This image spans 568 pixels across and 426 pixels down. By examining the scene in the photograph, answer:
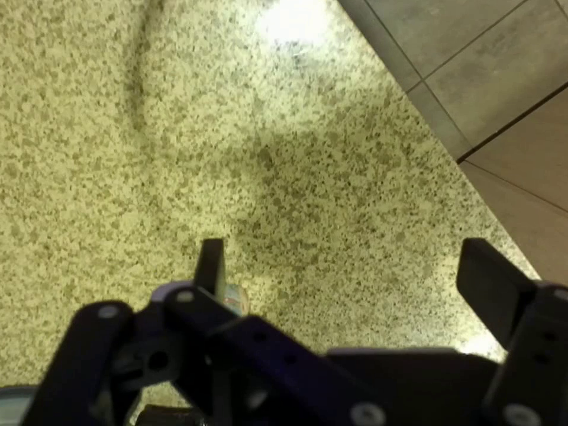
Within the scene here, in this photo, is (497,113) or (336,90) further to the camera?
(497,113)

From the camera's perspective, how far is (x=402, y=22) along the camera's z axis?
1.156 meters

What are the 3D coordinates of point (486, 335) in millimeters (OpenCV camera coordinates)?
(185, 113, 408)

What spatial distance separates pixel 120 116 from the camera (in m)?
0.357

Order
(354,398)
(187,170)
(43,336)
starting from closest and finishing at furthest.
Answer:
(354,398) → (187,170) → (43,336)

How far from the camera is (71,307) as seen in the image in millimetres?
411

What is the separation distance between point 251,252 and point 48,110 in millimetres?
211

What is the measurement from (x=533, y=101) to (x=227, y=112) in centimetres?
112.7

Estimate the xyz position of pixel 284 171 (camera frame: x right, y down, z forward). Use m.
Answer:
(0.000, -0.035, 0.369)

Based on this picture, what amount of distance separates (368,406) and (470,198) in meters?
0.336

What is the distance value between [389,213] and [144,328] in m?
0.298

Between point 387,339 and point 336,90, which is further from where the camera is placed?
point 387,339

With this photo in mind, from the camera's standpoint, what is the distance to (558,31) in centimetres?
115.0

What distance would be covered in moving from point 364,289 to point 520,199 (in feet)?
1.971

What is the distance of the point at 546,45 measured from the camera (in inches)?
45.68

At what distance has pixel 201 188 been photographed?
375mm

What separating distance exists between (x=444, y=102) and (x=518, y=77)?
0.193 metres

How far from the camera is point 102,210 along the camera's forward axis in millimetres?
382

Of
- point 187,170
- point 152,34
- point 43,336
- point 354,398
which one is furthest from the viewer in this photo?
point 43,336

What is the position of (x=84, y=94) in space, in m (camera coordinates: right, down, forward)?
(-0.166, -0.098, 0.353)

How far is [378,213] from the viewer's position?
37.7 centimetres

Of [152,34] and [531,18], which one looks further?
[531,18]

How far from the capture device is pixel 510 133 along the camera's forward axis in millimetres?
1155
